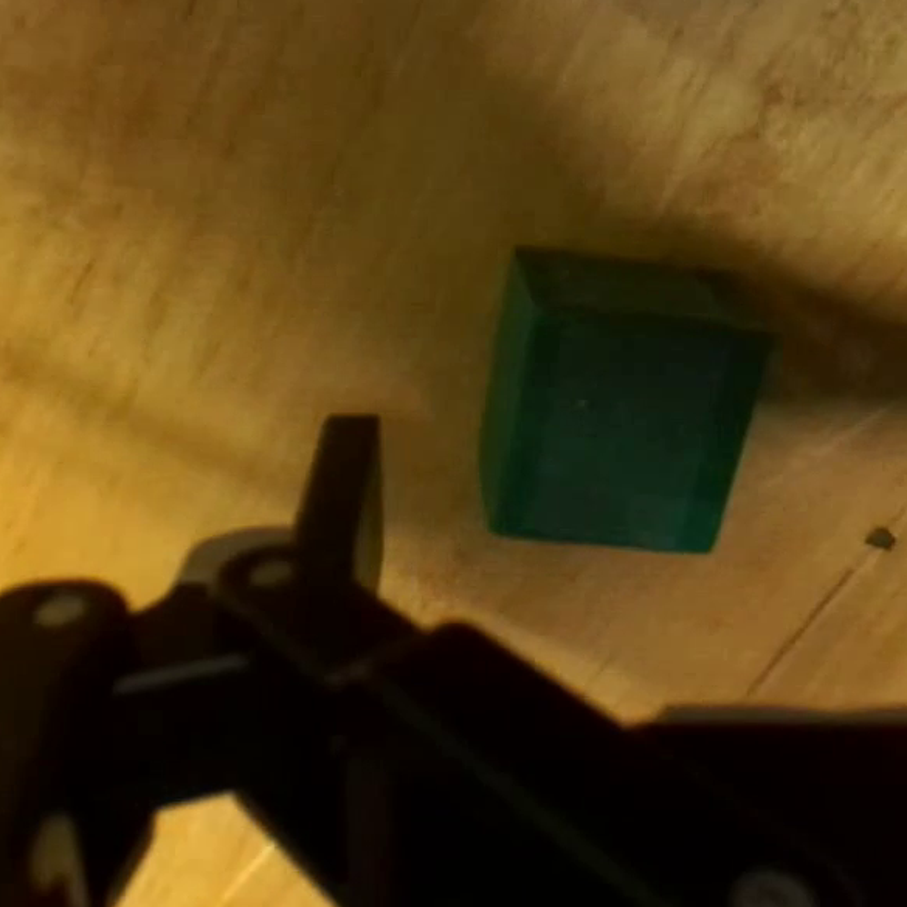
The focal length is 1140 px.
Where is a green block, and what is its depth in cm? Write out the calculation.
Pixel: (631, 430)
Edges: (602, 544), (647, 264)
Size in pixels = √((647 − 602)² + (544 − 264)²) = 284 px
True size ≈ 4.1 cm
Depth = focal length × true size / size in pixels = 1140 × 4.1 / 284 = 16.5 cm
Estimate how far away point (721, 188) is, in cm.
16.9
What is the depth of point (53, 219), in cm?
16.3
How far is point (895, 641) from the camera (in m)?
0.20
